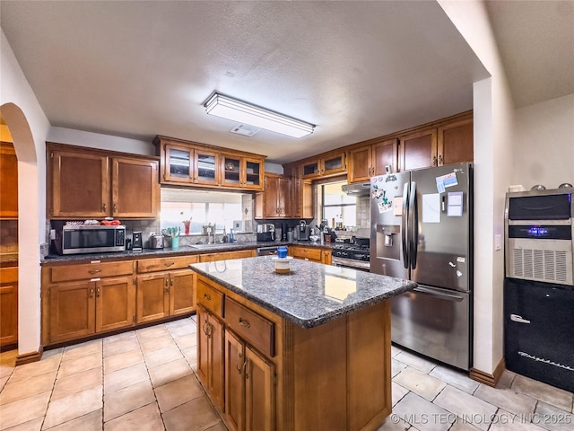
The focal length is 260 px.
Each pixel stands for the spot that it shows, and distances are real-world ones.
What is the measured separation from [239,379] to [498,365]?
215 cm

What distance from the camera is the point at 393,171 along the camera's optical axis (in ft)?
10.6

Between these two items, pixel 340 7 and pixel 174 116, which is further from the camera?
pixel 174 116

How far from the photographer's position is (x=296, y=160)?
482cm

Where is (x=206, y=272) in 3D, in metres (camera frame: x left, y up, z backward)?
(0.57, -0.40, -1.83)

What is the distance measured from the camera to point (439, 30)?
4.89 ft

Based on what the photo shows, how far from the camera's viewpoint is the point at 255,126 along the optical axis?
112 inches

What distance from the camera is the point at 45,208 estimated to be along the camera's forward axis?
2.80m

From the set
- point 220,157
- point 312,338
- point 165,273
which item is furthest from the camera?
point 220,157

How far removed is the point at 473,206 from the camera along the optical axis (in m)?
2.16

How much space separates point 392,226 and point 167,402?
2.46 m

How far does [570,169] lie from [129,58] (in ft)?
12.8

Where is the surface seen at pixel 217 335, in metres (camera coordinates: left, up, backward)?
(0.46, -0.79, -1.71)

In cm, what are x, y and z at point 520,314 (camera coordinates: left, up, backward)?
(-197, -83, -219)

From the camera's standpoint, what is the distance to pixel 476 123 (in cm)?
210

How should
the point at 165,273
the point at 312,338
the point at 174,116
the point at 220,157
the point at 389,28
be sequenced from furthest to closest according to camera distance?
the point at 220,157
the point at 165,273
the point at 174,116
the point at 389,28
the point at 312,338

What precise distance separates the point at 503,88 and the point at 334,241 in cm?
289

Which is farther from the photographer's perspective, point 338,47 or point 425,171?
point 425,171

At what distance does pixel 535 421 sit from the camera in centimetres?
168

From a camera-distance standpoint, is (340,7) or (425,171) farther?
(425,171)

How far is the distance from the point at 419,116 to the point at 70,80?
3.20 meters

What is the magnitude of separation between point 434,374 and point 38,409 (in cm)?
302

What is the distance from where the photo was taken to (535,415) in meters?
1.73
